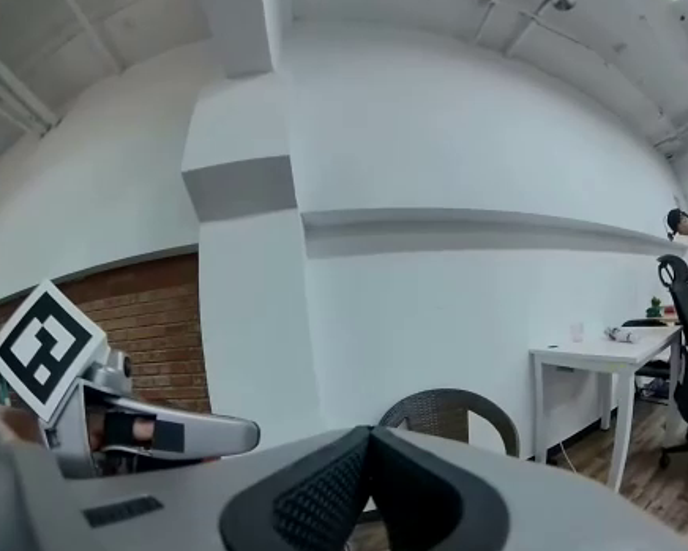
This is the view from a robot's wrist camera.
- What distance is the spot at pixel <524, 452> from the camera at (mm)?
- around 907 millimetres
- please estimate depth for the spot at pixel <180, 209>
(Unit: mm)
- around 1016 millimetres
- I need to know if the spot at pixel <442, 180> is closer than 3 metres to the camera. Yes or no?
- yes
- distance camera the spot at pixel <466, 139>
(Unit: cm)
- around 113.4 centimetres
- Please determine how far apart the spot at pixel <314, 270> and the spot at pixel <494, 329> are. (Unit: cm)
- around 96.5 centimetres
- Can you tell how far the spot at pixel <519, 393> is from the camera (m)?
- around 0.993 metres
